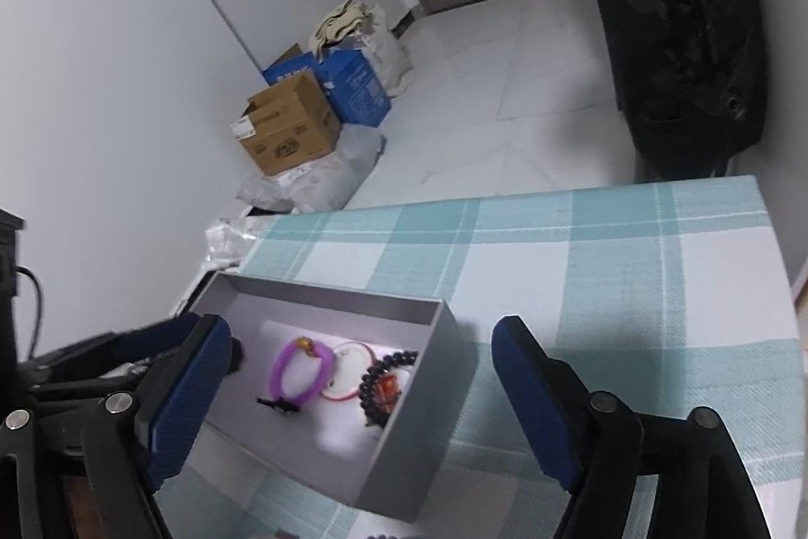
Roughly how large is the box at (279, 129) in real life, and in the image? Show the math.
Actual span ≈ 29.2 cm
Edges: (245, 149), (328, 103)
Span in pixels = √((328 - 245)² + (149 - 103)²) = 95 px
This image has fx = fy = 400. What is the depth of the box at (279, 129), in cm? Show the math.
Distance from the camera = focal length × actual span / span in pixels = 400 × 29.2 / 95 = 122.9 cm
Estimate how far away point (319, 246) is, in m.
0.350
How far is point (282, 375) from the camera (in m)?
0.256
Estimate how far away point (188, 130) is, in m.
1.110
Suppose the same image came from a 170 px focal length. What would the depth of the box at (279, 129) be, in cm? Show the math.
Distance from the camera = focal length × actual span / span in pixels = 170 × 29.2 / 95 = 52.3 cm
